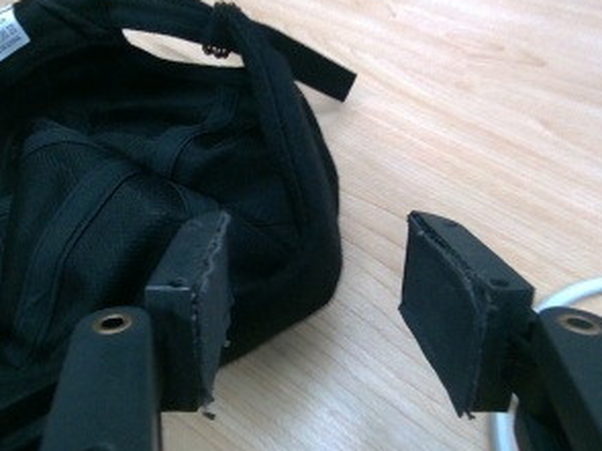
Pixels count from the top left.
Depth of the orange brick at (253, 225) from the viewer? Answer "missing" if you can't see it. missing
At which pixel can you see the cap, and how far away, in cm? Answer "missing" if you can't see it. (84, 196), 15.8 centimeters
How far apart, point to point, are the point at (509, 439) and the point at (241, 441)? 8.5 centimeters
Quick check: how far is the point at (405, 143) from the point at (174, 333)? 18.1 centimeters
